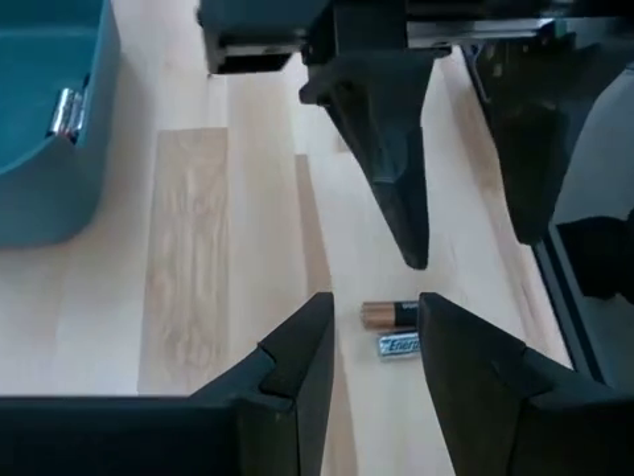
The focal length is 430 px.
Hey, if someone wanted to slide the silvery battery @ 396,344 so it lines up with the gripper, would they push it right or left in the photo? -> Left
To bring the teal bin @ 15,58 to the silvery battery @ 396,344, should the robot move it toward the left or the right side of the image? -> Right
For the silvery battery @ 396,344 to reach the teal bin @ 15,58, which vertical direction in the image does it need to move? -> Up
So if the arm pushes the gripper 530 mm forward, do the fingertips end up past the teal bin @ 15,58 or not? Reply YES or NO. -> YES
